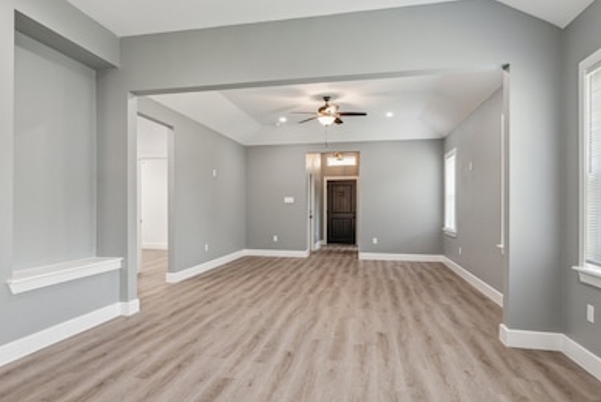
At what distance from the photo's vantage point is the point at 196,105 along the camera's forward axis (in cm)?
596

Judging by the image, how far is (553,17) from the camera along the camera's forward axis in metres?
3.18

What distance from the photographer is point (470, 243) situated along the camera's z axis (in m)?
6.03

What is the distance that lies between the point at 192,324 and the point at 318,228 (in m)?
7.54

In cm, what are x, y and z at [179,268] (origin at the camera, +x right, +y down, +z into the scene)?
(-194, 107, 582)

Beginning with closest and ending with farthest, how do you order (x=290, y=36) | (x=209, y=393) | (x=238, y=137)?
(x=209, y=393) → (x=290, y=36) → (x=238, y=137)

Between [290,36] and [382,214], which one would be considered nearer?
[290,36]

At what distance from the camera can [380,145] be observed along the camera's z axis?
834cm

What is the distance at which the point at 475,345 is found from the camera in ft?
10.9

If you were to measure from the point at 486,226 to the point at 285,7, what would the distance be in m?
3.93

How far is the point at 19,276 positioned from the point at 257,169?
6252mm

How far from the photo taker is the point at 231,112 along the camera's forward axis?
22.5 ft

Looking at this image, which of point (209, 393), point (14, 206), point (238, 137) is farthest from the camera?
point (238, 137)

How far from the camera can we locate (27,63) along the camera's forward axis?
314 centimetres

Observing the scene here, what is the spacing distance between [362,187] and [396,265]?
6.03 feet

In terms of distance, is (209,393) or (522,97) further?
(522,97)

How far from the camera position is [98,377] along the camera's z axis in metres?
2.49

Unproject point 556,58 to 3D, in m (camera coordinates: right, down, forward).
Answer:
(2.10, -1.18, 3.27)

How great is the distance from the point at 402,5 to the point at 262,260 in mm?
5772

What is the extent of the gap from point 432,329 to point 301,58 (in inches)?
114

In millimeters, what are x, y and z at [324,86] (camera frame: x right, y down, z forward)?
(326, -1696, 5603)

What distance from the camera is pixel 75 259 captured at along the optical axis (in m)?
3.63
